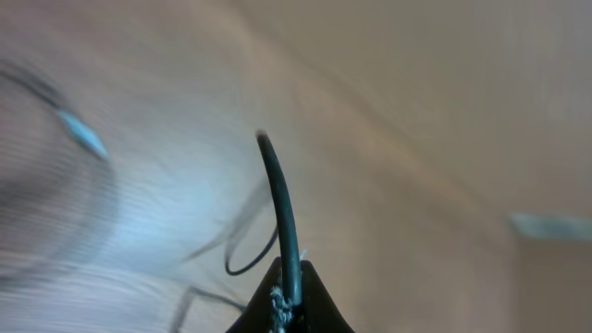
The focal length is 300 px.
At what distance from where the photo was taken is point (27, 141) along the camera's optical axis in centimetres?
28.4

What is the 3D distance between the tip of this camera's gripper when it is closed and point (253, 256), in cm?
34.4

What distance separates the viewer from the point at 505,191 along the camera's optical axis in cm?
83.5

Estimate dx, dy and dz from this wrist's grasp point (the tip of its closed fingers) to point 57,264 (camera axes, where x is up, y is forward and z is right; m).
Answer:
(-0.061, 0.195, -0.233)

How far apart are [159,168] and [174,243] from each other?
3.59 inches

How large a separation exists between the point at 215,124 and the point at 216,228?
0.14m

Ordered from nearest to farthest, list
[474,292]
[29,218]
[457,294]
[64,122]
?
1. [29,218]
2. [64,122]
3. [457,294]
4. [474,292]

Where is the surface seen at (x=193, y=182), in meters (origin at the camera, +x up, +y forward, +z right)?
(-0.020, 0.378, -0.130)

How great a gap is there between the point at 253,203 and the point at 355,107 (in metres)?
0.28

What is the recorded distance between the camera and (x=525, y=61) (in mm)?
400

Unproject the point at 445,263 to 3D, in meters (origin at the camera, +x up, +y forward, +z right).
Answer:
(-0.239, 0.742, 0.369)

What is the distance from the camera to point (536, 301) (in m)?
0.93

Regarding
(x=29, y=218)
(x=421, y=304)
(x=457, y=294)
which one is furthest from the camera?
(x=457, y=294)

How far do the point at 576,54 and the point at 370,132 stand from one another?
315mm

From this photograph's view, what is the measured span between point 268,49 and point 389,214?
0.40 meters

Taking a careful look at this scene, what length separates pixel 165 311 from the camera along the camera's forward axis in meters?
0.35

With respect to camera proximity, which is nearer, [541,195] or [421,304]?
[421,304]

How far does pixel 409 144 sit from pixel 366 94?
19.4cm

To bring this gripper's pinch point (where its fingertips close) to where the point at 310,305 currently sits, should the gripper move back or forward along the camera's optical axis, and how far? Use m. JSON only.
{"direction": "back", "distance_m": 0.031}

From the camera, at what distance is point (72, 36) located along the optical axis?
313 mm

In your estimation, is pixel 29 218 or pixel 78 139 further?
pixel 78 139

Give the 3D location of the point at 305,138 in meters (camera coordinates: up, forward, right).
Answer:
(0.047, 0.498, 0.014)

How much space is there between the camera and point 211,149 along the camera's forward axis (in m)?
0.40

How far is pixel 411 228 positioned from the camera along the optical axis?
2.172 ft

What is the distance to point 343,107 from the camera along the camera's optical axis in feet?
1.83

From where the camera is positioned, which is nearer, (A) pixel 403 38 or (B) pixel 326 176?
(A) pixel 403 38

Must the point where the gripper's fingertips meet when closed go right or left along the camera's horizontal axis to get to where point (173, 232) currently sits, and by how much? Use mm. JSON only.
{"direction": "left", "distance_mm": 147}
